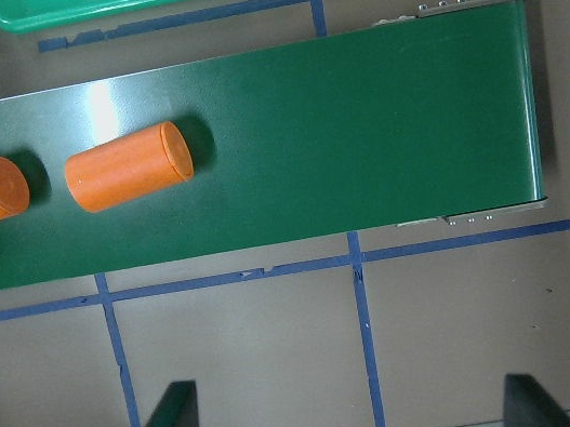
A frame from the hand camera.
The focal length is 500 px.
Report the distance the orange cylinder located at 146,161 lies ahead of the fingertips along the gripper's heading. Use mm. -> 210 millimeters
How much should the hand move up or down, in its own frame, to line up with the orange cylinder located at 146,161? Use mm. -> Up 68 millimeters
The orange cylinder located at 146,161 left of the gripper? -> Yep
